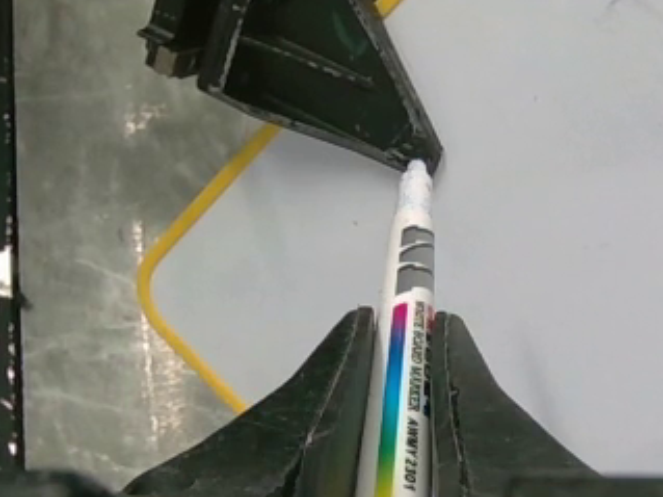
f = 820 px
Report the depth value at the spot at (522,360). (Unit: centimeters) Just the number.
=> 30.4
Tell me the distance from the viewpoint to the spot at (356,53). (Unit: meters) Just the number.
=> 0.269
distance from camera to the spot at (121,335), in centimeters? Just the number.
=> 45.0
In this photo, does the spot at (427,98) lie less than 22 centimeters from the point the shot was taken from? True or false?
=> False.
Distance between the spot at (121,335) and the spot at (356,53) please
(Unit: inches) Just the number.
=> 9.6
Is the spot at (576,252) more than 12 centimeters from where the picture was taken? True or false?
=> True.
